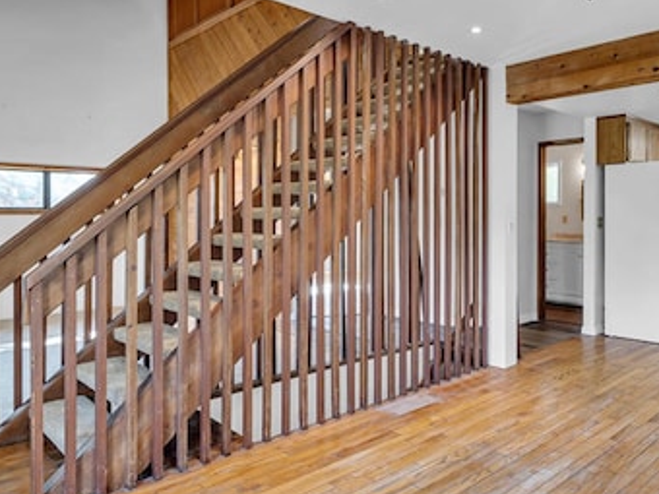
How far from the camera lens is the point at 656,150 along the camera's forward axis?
5501 millimetres

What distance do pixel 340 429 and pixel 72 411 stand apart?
1.36 m

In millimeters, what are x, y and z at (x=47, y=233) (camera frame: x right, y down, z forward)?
(-1342, -76, 3020)

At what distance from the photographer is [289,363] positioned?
322cm

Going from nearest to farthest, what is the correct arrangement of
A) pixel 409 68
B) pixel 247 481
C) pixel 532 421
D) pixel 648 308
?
pixel 247 481, pixel 532 421, pixel 409 68, pixel 648 308

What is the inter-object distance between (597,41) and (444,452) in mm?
2868

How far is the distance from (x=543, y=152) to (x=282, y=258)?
159 inches

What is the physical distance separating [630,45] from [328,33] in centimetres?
203

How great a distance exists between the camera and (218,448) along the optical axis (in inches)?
121

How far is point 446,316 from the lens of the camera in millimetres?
4110

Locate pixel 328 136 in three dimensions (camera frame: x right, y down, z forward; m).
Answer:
(0.02, -0.89, 4.54)

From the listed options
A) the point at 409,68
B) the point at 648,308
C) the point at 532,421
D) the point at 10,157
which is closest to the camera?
the point at 532,421

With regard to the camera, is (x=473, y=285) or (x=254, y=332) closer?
(x=254, y=332)

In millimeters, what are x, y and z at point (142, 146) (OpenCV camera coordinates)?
(-1076, -608, 3557)

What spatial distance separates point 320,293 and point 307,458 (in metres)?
0.88

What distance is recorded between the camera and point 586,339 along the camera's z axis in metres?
5.10

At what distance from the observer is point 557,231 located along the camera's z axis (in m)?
6.55

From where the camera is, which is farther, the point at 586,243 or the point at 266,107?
the point at 586,243

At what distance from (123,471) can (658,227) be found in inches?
178

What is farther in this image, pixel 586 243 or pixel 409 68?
pixel 586 243

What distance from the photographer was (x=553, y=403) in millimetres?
3439

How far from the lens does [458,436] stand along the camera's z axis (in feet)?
9.96

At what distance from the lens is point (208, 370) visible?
2.89 metres
